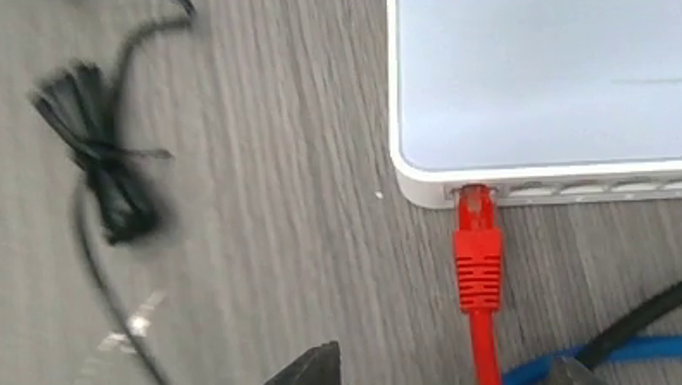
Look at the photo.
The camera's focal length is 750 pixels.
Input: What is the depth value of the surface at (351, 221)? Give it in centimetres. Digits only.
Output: 22.5
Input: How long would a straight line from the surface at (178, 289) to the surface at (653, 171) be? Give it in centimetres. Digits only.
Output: 14.0
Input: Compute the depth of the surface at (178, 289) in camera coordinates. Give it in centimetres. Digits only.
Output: 22.8
